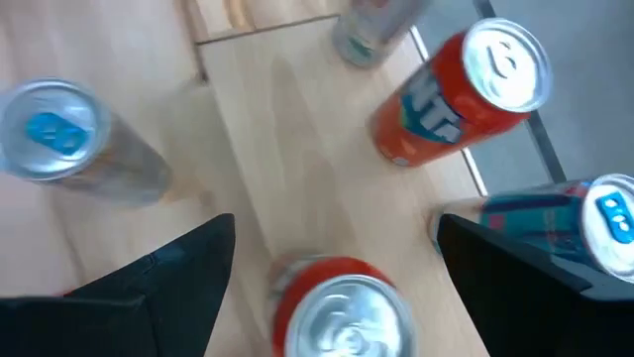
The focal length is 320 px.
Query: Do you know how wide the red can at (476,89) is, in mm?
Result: Approximately 57 mm.
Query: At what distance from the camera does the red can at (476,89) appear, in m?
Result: Approximately 0.167 m.
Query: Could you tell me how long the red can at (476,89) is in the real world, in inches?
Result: Approximately 4.9 in.
